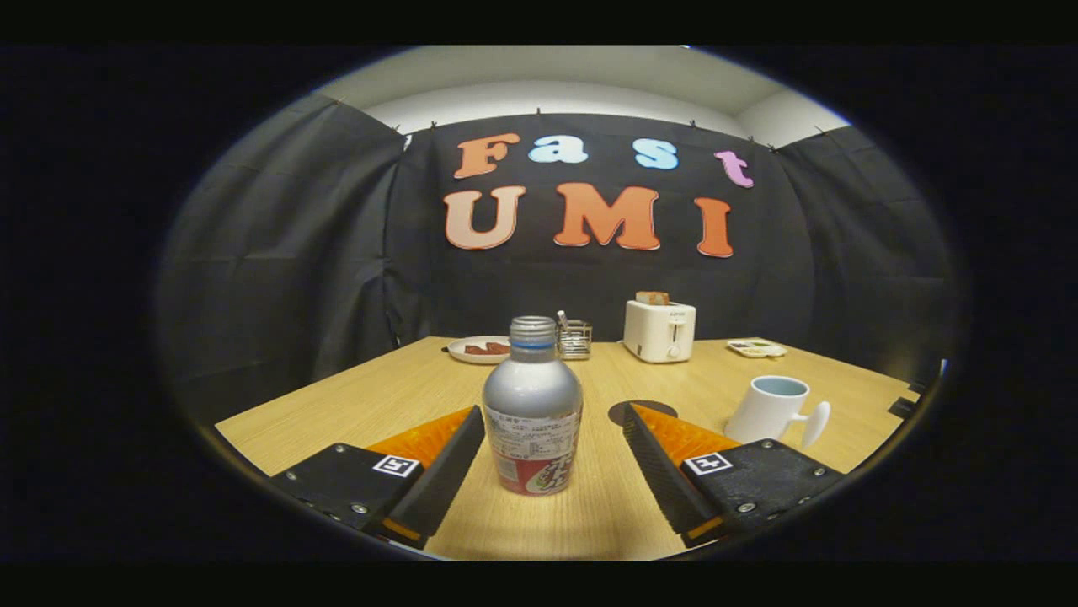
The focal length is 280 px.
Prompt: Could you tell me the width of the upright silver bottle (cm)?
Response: 7.0 cm

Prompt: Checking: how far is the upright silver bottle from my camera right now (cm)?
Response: 16.9 cm

